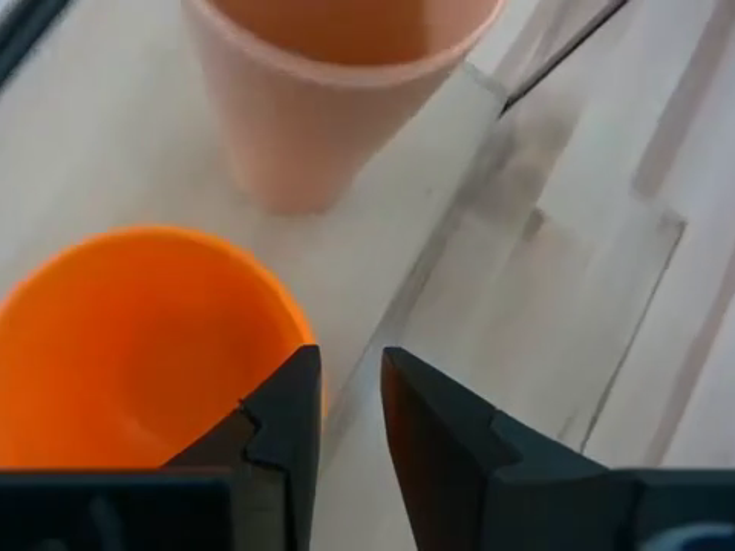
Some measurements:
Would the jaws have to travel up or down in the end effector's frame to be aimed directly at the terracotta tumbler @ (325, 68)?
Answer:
up
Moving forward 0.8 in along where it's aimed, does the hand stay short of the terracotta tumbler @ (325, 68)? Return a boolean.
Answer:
false
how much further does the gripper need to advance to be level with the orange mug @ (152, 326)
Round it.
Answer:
~5 cm
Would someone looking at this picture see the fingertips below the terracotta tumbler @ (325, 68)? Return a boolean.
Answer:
true
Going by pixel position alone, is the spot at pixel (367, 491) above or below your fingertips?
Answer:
below
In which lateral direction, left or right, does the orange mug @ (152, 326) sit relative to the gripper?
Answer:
left
